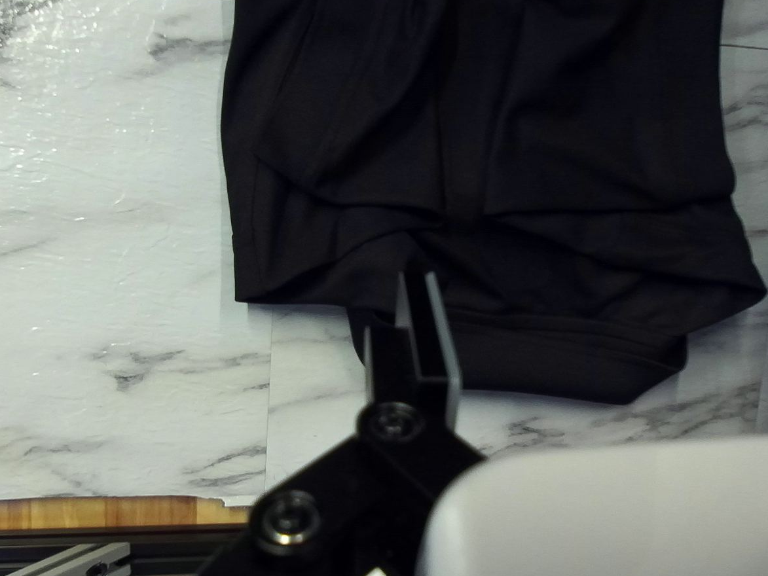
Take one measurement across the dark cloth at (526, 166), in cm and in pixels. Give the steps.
Real size ≈ 27.7 cm
Endpoints: (225, 166), (731, 166)
Size in the image = 731 - 225 = 506 px
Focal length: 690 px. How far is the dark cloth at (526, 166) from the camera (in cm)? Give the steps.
Depth = focal length * real size / size in the image = 690 * 27.7 / 506 = 37.8 cm
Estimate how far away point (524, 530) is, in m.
0.071
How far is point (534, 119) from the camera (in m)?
0.370
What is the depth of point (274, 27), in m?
0.353
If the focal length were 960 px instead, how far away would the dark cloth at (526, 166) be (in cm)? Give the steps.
Depth = focal length * real size / size in the image = 960 * 27.7 / 506 = 52.6 cm
